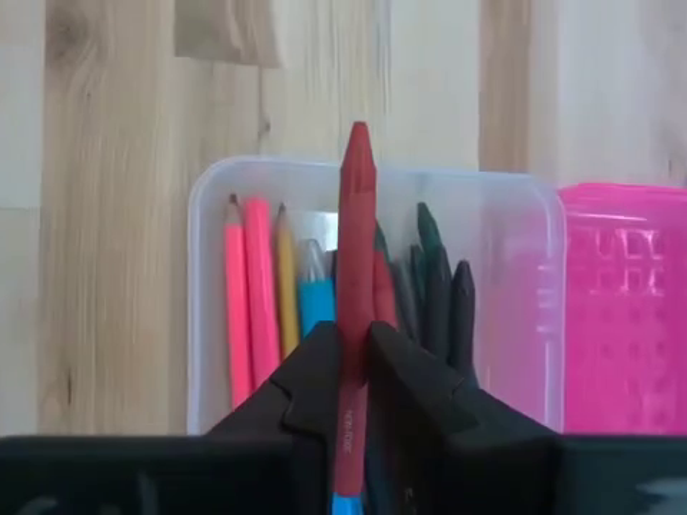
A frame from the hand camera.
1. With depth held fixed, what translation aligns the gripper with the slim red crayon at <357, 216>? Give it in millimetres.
Right: 0 millimetres and up: 30 millimetres.
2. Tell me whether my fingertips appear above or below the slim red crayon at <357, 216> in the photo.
Below.
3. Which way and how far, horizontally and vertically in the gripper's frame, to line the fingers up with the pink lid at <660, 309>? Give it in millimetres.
Right: 165 millimetres and down: 48 millimetres.
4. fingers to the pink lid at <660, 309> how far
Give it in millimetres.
203 millimetres.
